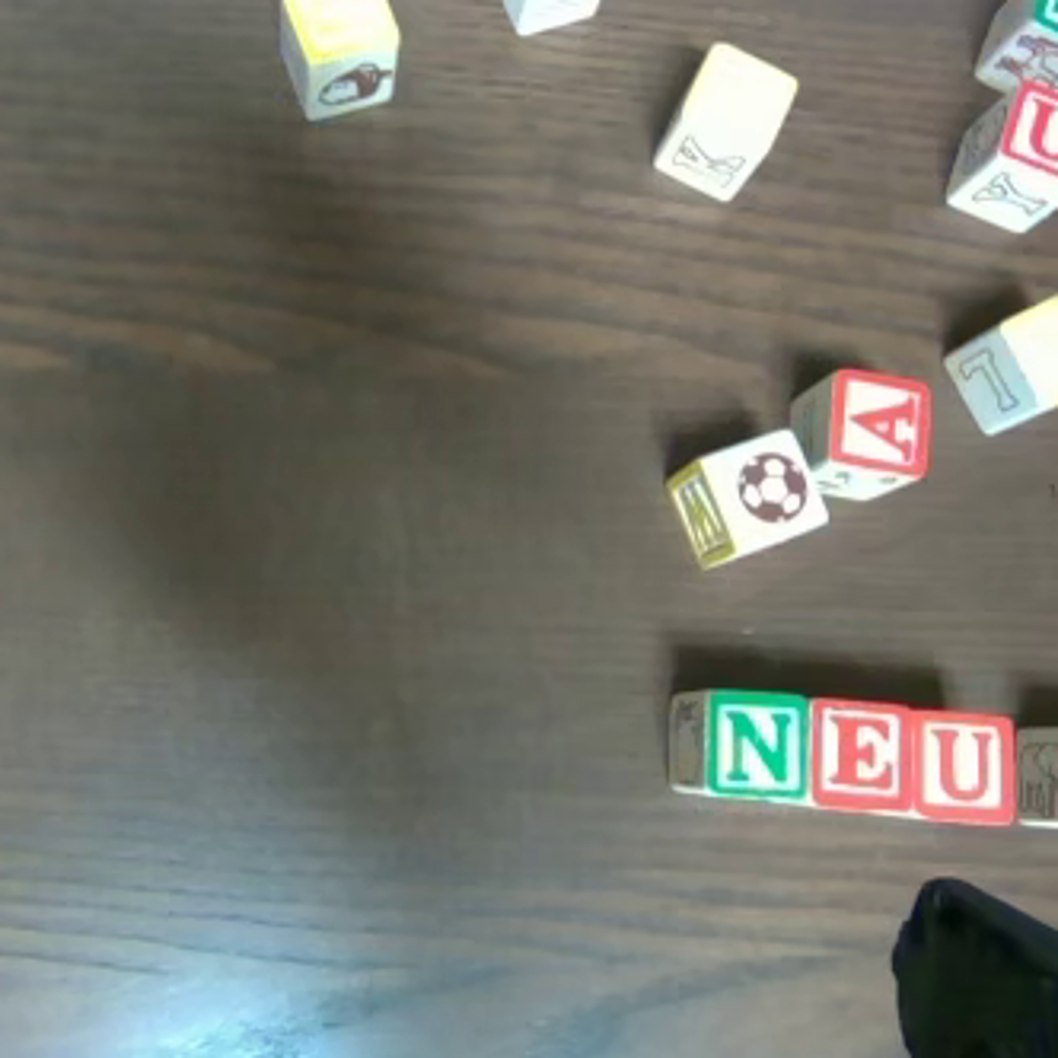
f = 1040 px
Input: To grasp the red-faced cube at pixel (x=865, y=412), what opening width is needed, in meters? Tell me briefly.
Output: 0.037 m, roughly.
Input: Depth reading at the red-faced cube at pixel (x=865, y=412), in meters? Tell me briefly.
Output: Depth: 0.306 m.
